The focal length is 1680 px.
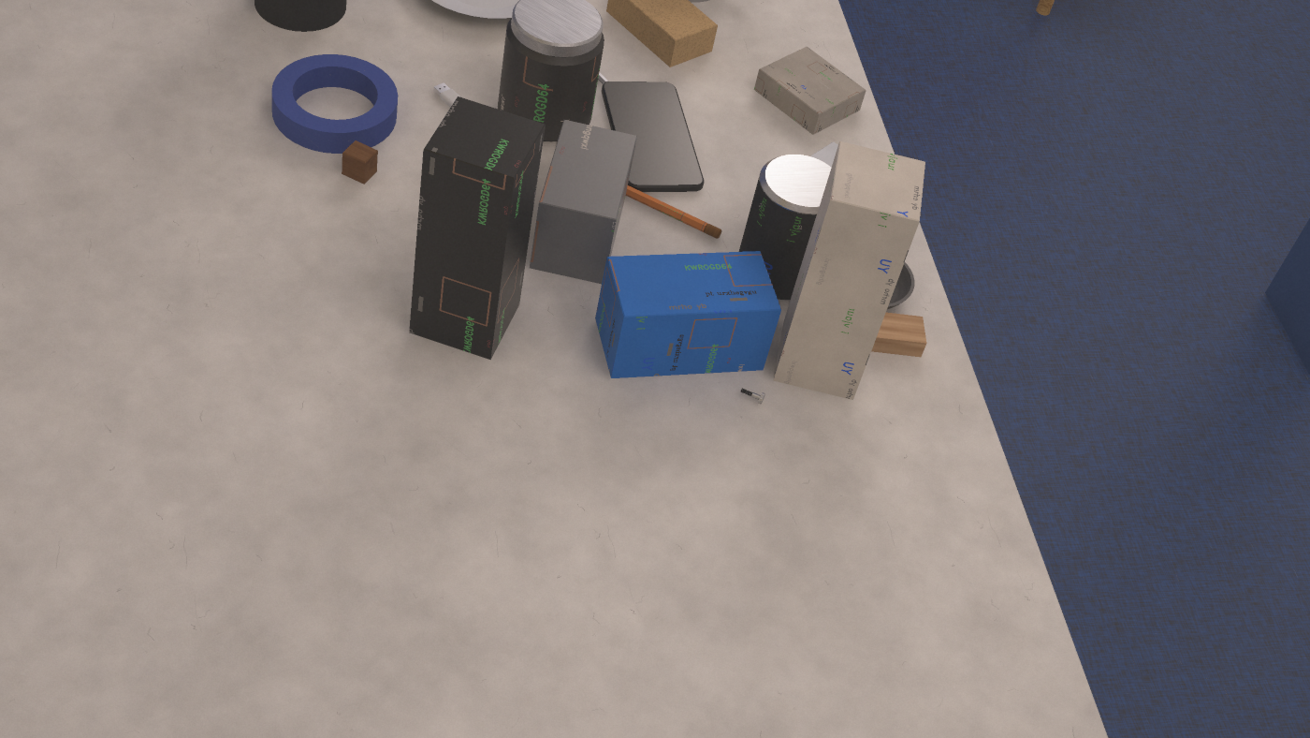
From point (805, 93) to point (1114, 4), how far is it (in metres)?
2.064

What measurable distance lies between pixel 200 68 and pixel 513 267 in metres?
0.427

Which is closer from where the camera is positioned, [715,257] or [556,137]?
[715,257]

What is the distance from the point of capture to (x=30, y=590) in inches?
45.35

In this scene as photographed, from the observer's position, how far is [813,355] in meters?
1.369

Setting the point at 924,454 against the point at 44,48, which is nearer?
the point at 924,454

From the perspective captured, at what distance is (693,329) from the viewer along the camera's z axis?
1347mm

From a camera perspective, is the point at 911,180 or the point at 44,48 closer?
the point at 911,180

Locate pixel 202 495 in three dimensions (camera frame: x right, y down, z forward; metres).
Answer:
(-0.331, 0.093, 1.228)

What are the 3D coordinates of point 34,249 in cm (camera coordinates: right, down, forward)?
(-50.5, -9.7, 136.5)

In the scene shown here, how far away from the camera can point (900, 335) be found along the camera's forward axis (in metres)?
1.434

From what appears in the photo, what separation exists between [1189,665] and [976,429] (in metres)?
1.119

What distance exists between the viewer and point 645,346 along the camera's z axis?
134.9 centimetres

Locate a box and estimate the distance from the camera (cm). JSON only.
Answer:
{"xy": [686, 314], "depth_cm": 133.1}

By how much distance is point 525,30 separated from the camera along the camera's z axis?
1.483 m

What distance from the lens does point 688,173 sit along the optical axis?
154.8 centimetres

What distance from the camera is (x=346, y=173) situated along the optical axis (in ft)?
4.858

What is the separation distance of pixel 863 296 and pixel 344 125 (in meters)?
0.499
